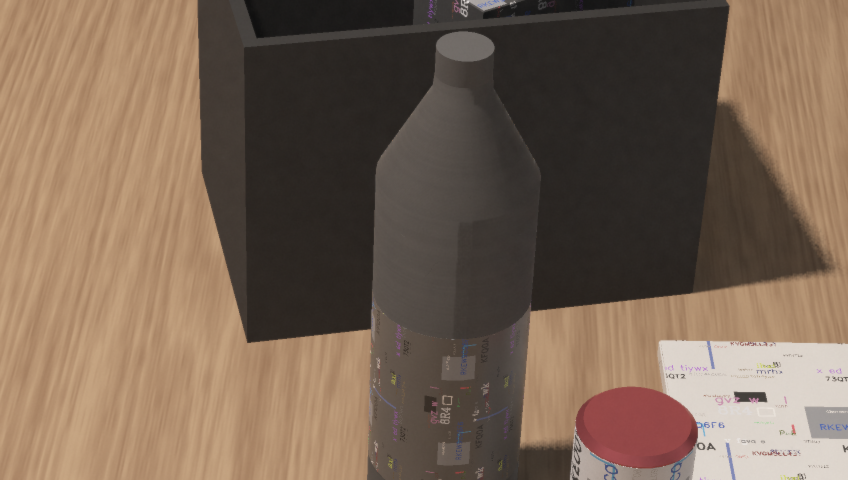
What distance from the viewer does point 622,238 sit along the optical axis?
1496 millimetres

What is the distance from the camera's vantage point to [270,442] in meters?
1.398

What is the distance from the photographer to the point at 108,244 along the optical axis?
5.113 feet

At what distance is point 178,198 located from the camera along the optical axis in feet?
5.268

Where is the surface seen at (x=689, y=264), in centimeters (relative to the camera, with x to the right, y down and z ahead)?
(17.5, 1.6, 152.2)

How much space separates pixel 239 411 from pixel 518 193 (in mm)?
303

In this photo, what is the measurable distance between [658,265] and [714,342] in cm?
7.1

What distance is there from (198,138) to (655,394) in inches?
20.78

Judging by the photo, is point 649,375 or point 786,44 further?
point 786,44

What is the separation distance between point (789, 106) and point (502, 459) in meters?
0.536

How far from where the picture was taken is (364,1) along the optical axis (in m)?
1.573

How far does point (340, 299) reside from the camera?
147.3 centimetres

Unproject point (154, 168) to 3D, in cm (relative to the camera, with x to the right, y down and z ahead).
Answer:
(-19.1, -5.1, 163.5)

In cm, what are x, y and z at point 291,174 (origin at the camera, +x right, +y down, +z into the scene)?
(-8.1, -4.0, 140.8)

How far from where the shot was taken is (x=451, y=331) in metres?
1.233

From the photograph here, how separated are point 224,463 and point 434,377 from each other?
189 mm

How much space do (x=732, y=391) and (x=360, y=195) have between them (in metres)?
0.262

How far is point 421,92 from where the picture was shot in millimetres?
1395

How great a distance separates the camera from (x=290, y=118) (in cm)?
138.5

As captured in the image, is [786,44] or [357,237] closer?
[357,237]
